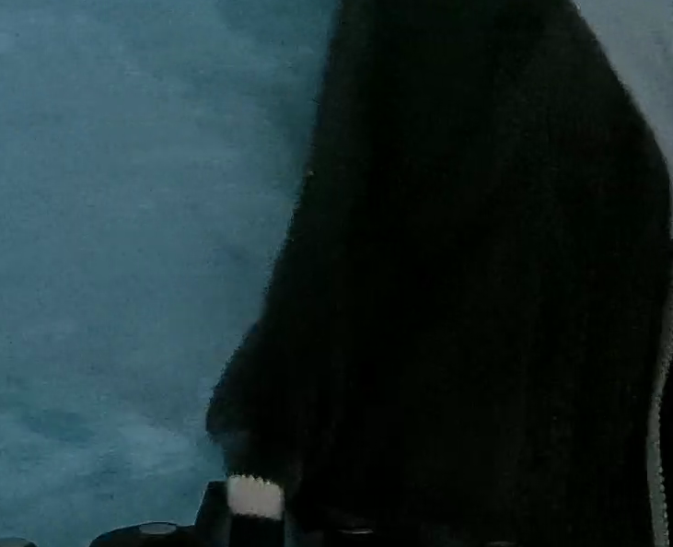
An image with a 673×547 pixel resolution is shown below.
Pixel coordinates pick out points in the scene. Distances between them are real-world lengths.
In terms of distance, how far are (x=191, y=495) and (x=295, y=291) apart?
6.0cm

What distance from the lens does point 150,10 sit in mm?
175

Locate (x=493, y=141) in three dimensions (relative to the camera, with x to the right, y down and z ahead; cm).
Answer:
(4.7, -4.0, 19.9)

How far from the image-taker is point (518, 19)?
0.21m

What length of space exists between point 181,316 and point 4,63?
0.261 feet

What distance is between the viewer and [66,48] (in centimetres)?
16.1

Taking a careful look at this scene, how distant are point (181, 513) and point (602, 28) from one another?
0.27 meters

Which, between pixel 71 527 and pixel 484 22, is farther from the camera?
pixel 484 22

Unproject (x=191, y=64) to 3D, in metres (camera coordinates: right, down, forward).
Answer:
(-0.039, -0.058, 0.181)

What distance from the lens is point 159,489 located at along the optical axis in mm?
163

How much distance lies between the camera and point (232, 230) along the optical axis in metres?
0.18

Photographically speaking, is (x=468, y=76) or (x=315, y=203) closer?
(x=315, y=203)

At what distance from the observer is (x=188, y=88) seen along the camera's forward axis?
0.18 meters

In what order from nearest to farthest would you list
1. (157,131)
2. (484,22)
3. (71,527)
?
(71,527) < (157,131) < (484,22)

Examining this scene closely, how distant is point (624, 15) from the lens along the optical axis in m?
0.30

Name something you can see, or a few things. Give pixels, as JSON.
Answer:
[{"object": "black zip-up knit jacket", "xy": [488, 231]}]

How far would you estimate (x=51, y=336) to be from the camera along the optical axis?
152 mm

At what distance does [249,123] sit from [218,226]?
0.03 meters
